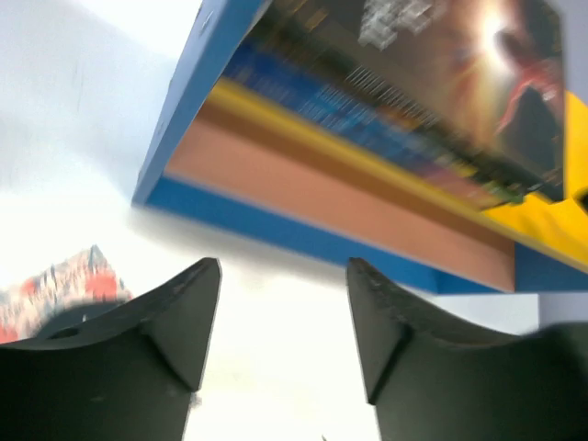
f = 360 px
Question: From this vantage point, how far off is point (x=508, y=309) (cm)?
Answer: The depth is 72.1 cm.

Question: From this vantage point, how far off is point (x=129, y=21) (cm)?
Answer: 43.4 cm or so.

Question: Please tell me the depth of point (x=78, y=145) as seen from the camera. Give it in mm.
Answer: 379 mm, roughly.

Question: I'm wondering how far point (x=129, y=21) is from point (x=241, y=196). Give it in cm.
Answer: Estimated: 29.4 cm.

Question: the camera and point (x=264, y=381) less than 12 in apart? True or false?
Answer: false

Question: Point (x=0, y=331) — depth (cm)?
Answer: Depth: 30.3 cm.

